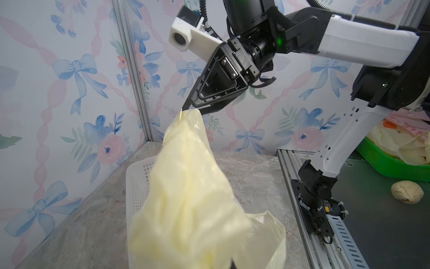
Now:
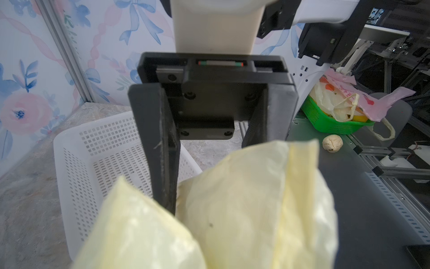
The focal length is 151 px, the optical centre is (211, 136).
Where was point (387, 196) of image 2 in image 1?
out of view
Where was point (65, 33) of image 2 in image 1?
[143, 93]
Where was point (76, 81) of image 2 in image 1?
[144, 125]
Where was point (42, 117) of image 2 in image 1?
[119, 152]
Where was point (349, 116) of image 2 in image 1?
[425, 158]
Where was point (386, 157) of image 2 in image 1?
out of view
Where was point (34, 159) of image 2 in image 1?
[109, 184]
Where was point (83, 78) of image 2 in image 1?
[148, 123]
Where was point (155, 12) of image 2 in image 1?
hidden
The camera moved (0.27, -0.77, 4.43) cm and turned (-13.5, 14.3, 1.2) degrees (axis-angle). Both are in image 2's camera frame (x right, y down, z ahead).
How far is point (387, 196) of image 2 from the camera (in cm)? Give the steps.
Same point in image 1: out of view, so can't triangulate
Depth by eye ≈ 51.3 cm
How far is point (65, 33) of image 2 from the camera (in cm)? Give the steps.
Same point in image 1: (143, 93)
Lens distortion: small, but non-square pixels can throw off triangulation
Depth by eye ≈ 53.2 cm
